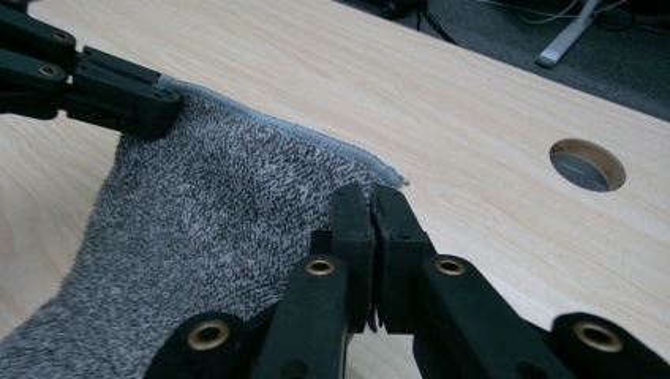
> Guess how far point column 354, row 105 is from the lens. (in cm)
27.8
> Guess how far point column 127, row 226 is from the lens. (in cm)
17.4
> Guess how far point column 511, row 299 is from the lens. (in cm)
18.5
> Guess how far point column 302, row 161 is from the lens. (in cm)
12.0
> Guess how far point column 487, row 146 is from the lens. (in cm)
25.2
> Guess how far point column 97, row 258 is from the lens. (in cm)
18.2
